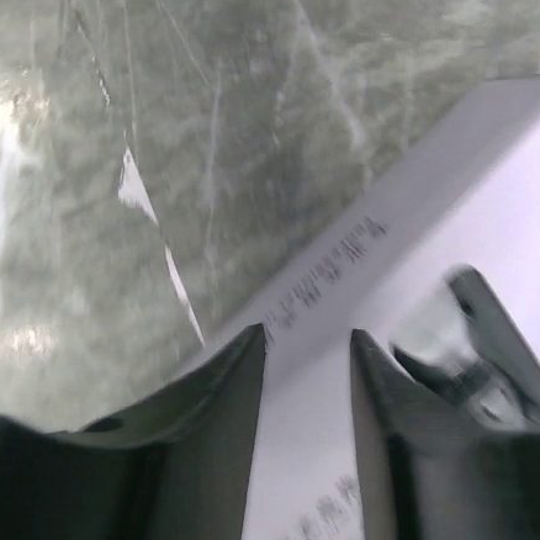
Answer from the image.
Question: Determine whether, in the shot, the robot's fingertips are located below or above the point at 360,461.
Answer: above

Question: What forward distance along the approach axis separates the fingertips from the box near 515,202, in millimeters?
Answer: 54 millimeters

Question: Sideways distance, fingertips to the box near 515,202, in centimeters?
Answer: right 7.5 centimeters

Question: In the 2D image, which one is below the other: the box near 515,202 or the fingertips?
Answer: the fingertips

